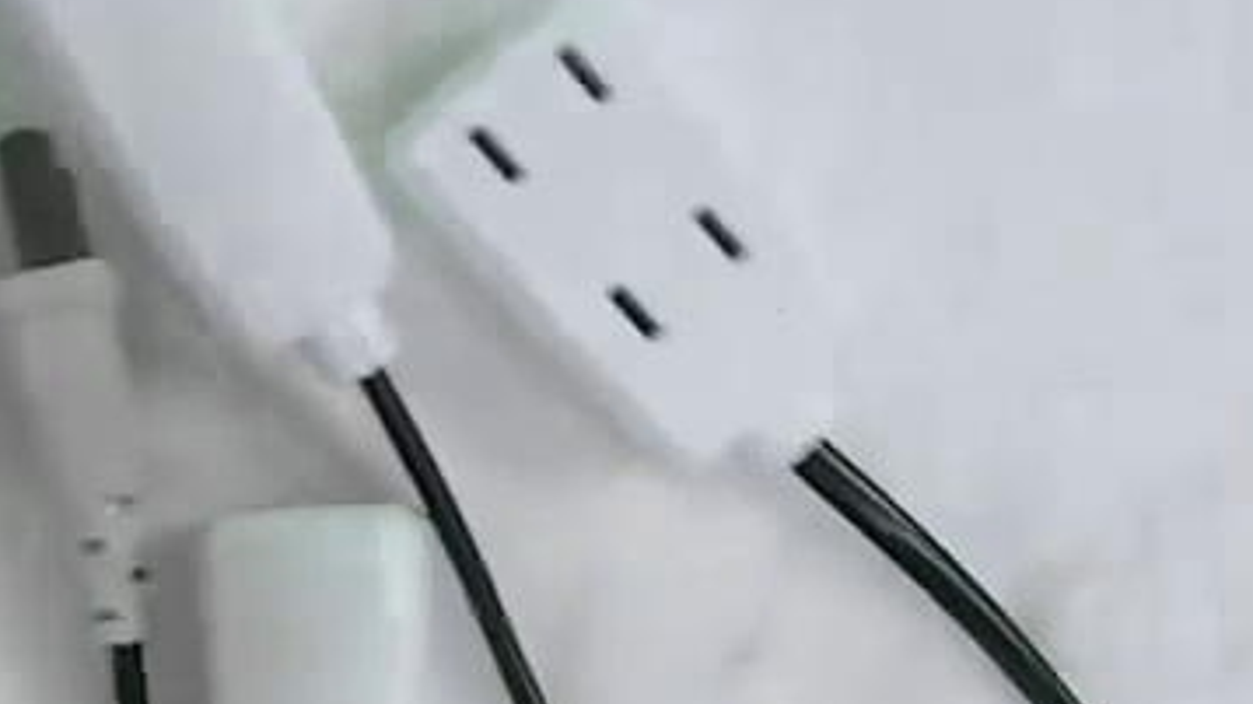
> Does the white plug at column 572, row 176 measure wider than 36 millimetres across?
No
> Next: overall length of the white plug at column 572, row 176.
53 millimetres
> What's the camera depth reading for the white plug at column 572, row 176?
150 millimetres
